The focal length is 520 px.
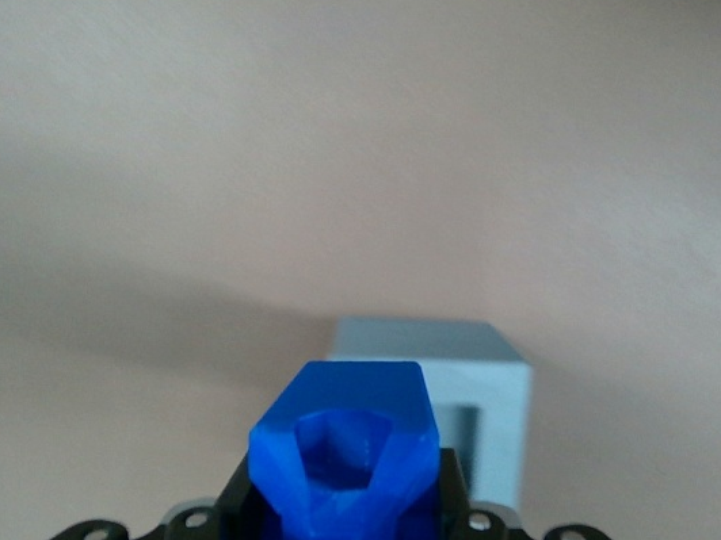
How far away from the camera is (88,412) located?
1.032 feet

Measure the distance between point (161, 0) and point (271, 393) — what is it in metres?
0.224

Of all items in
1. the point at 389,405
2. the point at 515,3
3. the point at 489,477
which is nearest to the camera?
the point at 389,405

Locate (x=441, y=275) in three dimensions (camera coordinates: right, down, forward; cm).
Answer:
(4.7, 0.3, 30.4)

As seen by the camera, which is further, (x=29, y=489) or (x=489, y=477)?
(x=29, y=489)

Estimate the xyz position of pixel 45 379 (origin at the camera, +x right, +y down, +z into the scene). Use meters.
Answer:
(-0.183, 0.064, 0.312)

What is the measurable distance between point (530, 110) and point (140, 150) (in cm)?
21.8

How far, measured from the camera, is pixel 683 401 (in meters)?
0.316

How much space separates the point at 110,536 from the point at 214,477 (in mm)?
233

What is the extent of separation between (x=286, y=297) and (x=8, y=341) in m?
0.161

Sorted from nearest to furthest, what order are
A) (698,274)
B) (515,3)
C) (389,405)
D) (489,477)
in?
1. (389,405)
2. (489,477)
3. (515,3)
4. (698,274)

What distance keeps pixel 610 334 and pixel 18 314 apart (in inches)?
13.69

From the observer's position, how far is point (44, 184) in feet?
0.970

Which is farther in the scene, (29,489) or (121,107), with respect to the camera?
(29,489)

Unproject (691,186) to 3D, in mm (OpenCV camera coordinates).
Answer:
(196, -50, 297)

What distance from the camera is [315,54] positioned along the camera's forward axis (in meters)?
0.287

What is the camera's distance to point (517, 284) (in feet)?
1.001

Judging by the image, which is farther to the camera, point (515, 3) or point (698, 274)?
point (698, 274)

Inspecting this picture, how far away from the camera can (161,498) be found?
0.323m

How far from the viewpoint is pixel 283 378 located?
1.024ft

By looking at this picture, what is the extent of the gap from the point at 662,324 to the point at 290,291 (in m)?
0.227

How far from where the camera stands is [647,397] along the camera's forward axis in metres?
0.316

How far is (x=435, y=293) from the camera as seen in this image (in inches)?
12.03
